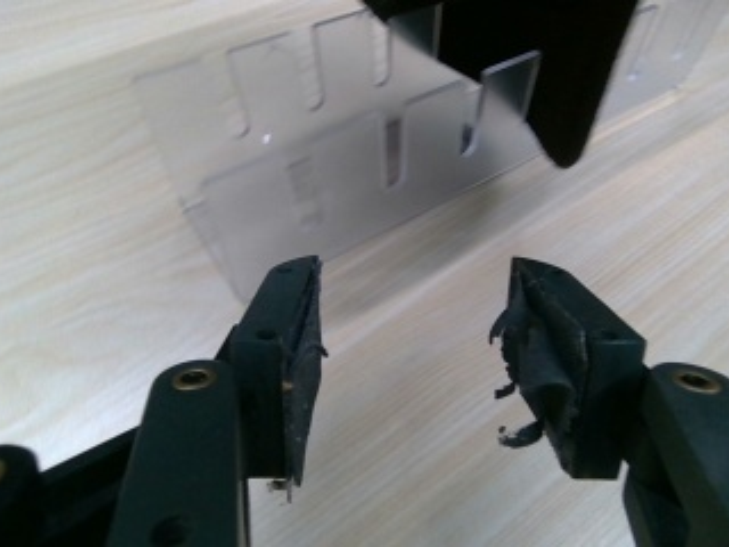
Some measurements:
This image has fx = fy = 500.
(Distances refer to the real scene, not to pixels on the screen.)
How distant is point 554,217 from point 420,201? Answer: about 67 mm
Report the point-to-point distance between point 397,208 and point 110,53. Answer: about 233 mm
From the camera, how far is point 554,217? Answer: about 235 mm
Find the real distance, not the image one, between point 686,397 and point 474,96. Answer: about 155 mm
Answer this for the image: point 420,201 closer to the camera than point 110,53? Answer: yes
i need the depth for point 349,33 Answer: about 214 mm
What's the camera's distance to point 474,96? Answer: about 194 mm
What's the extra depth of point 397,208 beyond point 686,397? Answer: about 153 mm
